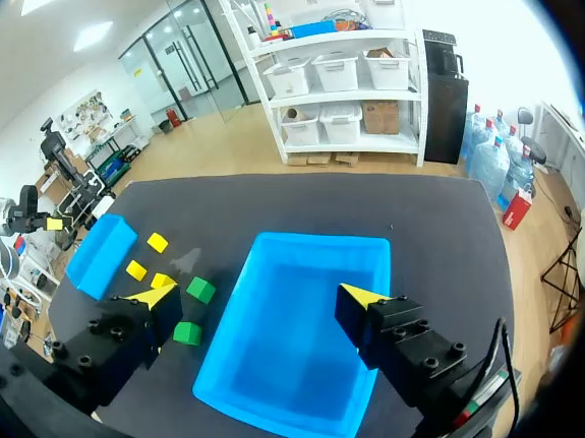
the spot at pixel <174, 79> distance to camera = 9.6 feet
measured depth of the spot at pixel <405, 101> = 4.3 feet
point-to-point distance the spot at pixel <174, 79>–the spot at pixel <170, 52> = 1.9 feet
camera-nearest of the spot at pixel <371, 77> and the spot at pixel <170, 52> = the spot at pixel <371, 77>
